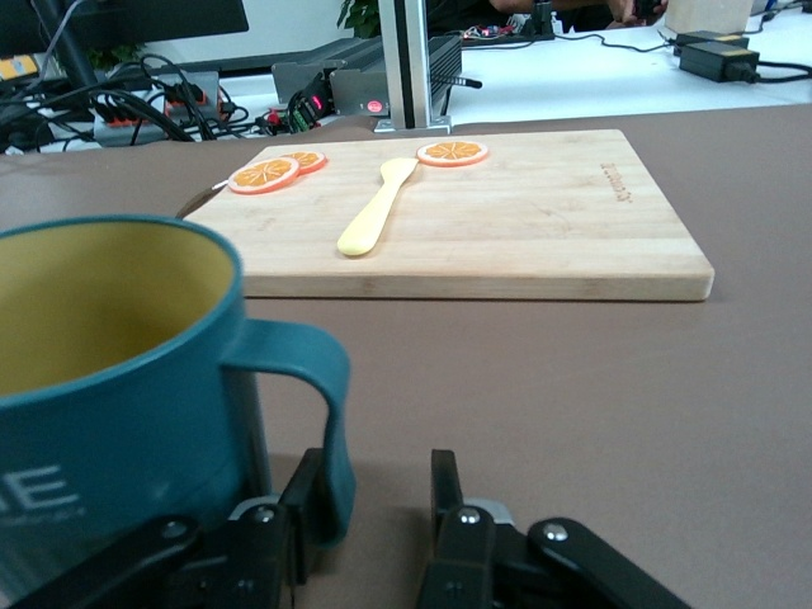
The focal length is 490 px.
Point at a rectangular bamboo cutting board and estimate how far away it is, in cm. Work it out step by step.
Location: (562, 216)
Opposite edges: (190, 215), (676, 215)
Apparent span = 676 - 190 = 486 px
Physical span ≈ 32.4 cm
Depth = focal length × physical span / apparent span = 490 × 32.4 / 486 = 32.7 cm
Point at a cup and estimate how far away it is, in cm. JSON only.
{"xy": [173, 447], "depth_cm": 9.6}
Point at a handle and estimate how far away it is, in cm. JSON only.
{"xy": [281, 348], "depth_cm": 11.0}
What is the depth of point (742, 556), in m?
0.144
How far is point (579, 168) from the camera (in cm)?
36.1
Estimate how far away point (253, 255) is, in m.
0.295
